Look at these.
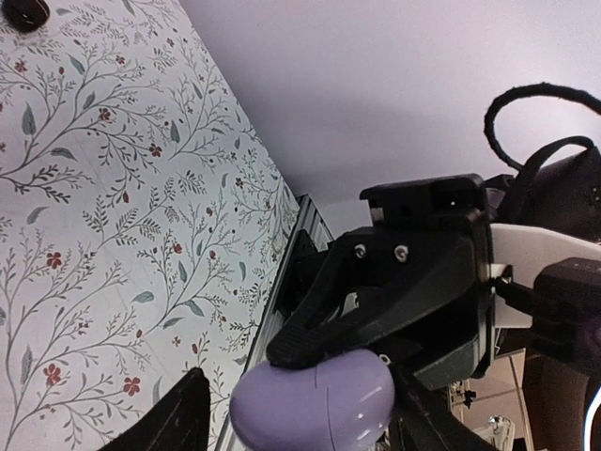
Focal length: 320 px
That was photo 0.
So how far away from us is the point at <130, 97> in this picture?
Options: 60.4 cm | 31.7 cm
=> 31.7 cm
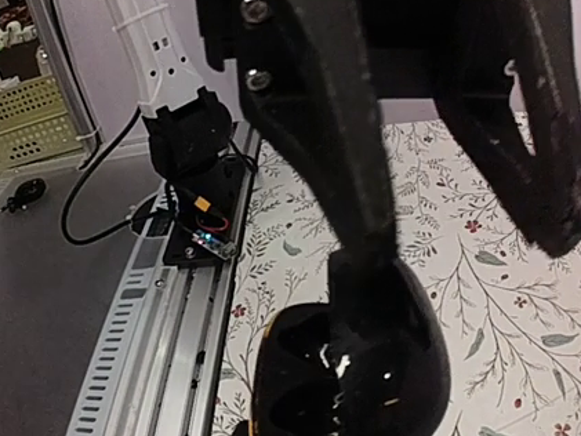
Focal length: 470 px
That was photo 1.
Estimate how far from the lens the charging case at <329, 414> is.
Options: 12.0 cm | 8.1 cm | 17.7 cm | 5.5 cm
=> 8.1 cm
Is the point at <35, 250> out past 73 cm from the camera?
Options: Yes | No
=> No
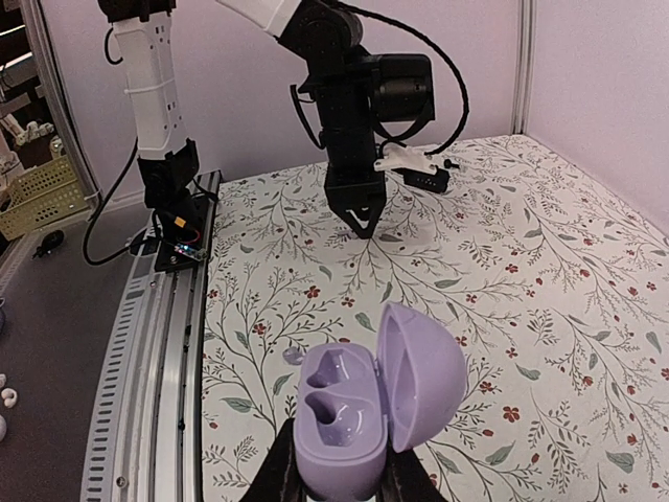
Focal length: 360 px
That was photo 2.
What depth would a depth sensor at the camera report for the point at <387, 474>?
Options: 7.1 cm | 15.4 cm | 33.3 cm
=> 7.1 cm
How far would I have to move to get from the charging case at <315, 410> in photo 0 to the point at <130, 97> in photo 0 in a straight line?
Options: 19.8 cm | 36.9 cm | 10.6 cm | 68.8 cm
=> 36.9 cm
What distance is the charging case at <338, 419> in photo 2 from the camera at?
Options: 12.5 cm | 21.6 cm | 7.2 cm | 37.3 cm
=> 7.2 cm
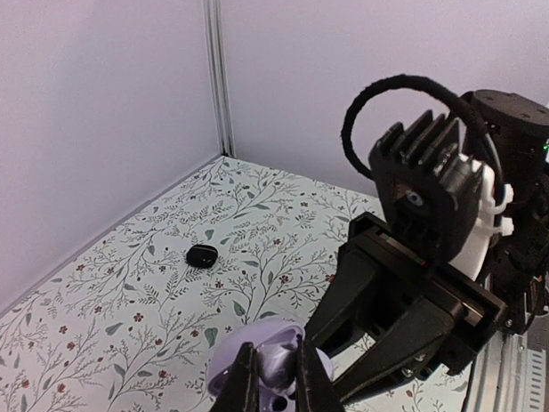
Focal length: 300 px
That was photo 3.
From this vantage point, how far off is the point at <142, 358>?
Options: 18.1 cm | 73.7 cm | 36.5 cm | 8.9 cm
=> 36.5 cm
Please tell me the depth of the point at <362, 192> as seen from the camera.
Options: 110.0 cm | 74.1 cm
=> 74.1 cm
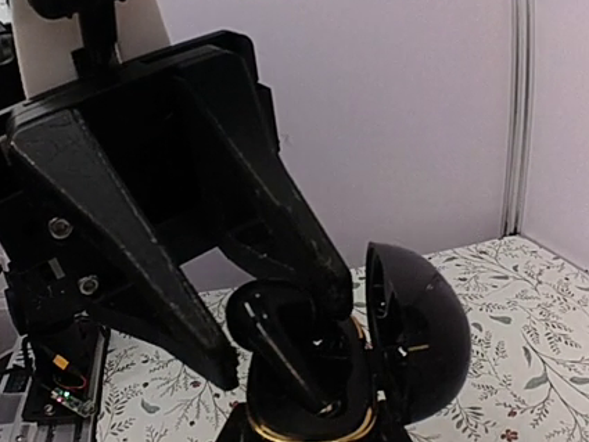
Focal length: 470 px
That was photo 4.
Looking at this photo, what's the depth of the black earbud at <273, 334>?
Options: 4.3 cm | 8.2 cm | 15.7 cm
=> 8.2 cm
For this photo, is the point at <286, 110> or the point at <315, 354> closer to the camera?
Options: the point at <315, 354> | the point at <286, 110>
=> the point at <315, 354>
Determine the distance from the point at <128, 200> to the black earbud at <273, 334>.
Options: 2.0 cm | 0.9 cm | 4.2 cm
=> 4.2 cm
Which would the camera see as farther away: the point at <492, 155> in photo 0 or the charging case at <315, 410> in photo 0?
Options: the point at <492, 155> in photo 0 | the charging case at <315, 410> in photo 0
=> the point at <492, 155> in photo 0
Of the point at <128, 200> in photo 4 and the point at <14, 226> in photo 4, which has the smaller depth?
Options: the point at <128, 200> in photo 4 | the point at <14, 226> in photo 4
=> the point at <128, 200> in photo 4
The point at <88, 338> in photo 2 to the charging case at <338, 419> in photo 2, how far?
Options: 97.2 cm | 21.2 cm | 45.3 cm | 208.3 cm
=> 45.3 cm
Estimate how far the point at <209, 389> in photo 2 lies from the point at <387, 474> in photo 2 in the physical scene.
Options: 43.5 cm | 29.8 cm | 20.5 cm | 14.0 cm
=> 29.8 cm
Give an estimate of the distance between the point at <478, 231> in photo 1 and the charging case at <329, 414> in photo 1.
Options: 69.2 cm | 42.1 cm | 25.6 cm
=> 42.1 cm
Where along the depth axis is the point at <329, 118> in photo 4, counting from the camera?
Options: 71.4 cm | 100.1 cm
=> 71.4 cm
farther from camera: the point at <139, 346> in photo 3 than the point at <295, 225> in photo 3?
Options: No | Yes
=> No
